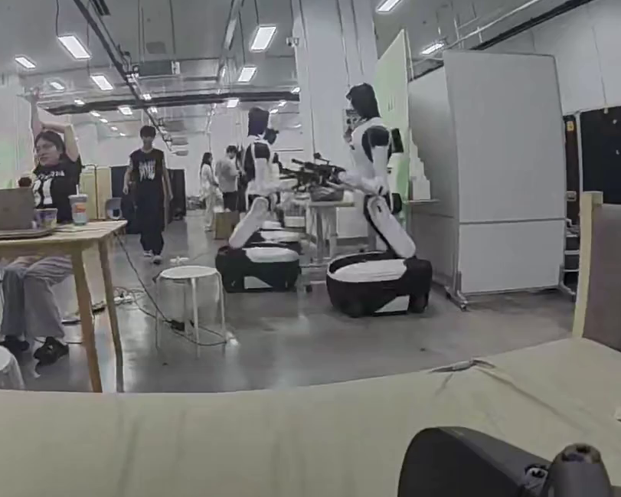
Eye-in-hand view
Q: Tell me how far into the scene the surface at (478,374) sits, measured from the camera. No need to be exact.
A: 1.0 meters
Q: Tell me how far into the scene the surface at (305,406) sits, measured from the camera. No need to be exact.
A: 0.8 meters
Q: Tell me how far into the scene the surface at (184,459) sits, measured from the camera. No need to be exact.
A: 0.6 meters
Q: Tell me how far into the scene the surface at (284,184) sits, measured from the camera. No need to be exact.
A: 3.5 meters
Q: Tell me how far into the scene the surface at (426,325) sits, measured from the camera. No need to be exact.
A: 2.8 meters
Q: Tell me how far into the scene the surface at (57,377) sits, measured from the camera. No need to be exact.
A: 1.8 meters
